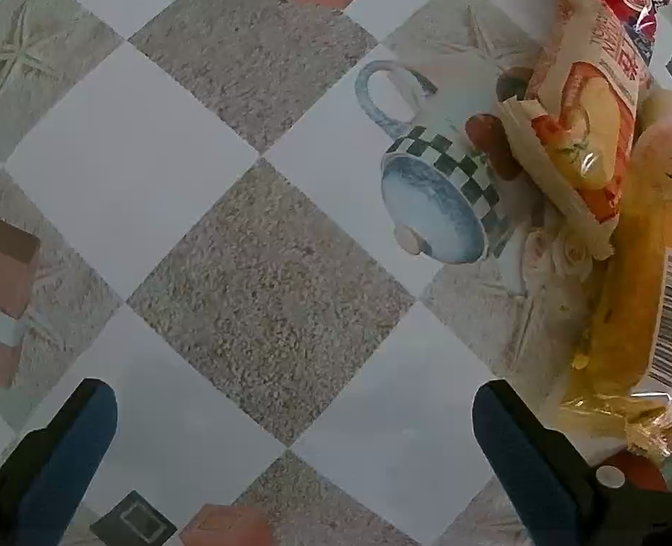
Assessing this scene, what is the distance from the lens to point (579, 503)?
0.211 feet

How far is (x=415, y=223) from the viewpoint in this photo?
0.456 feet

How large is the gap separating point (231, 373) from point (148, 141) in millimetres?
76

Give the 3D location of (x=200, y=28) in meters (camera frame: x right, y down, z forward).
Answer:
(-0.045, -0.084, 0.129)

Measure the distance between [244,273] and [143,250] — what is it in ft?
0.10

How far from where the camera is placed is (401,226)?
13.8 centimetres

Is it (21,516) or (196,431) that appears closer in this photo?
(21,516)

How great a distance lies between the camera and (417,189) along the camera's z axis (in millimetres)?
140

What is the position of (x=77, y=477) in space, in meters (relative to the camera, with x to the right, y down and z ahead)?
(-0.055, 0.045, 0.076)

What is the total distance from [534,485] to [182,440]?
9.8 cm

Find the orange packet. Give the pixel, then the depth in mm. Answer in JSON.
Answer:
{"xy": [581, 111], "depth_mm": 115}

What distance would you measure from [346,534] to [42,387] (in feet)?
0.36

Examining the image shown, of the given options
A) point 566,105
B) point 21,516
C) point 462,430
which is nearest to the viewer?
point 21,516

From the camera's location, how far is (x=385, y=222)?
5.40 inches

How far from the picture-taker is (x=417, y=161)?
140 millimetres

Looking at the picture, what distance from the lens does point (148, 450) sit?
4.65 inches

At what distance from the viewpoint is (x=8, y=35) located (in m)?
0.11

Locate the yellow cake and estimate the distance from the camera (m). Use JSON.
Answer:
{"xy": [645, 284], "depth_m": 0.120}

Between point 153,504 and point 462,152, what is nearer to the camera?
point 153,504
